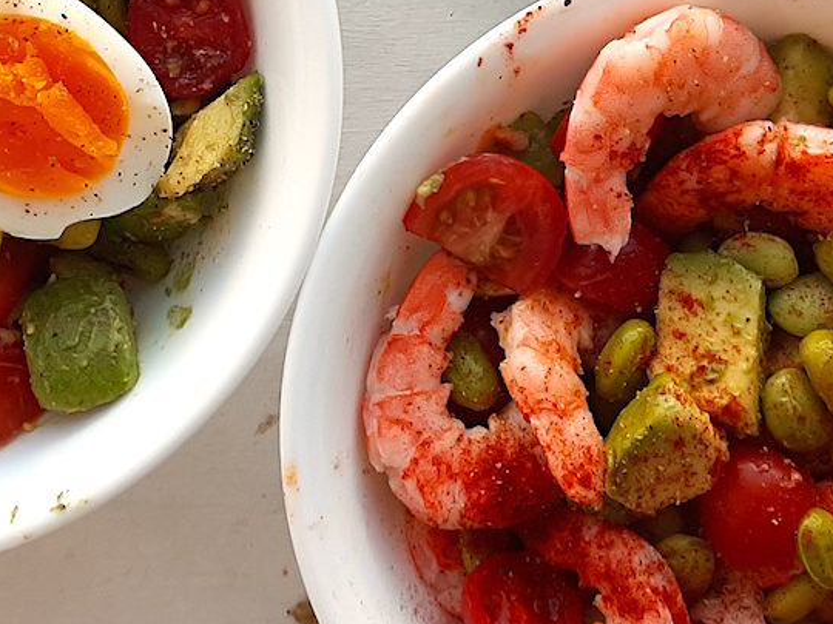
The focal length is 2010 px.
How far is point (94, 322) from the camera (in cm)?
32.4
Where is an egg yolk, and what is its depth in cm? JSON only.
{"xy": [28, 107], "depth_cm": 31.2}
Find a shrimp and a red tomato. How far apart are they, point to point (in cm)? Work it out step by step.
Shrimp: pixel (792, 187), depth: about 30.2 cm
Red tomato: pixel (492, 219), depth: about 30.7 cm
Offset across the image: about 4.5 cm
Depth offset = 30.7 - 30.2 = 0.5 cm
Total distance = sqrt(offset across the image^2 + depth offset^2) = sqrt(4.5^2 + 0.5^2) = 4.5 cm
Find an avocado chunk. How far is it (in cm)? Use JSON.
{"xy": [713, 338], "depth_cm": 30.6}
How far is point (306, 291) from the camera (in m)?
0.305
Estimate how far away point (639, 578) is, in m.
0.302
